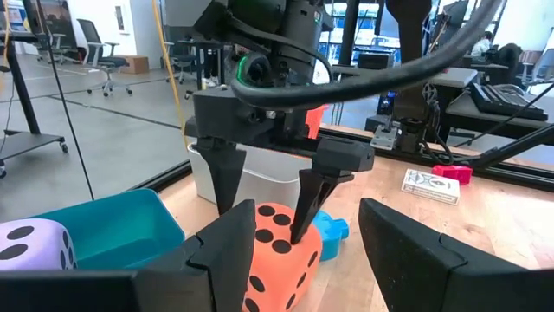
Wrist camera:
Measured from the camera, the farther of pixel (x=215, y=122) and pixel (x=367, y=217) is pixel (x=215, y=122).
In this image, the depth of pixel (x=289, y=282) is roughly 24 cm.
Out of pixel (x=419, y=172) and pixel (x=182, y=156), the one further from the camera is pixel (x=182, y=156).
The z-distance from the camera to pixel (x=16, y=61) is 230 cm.
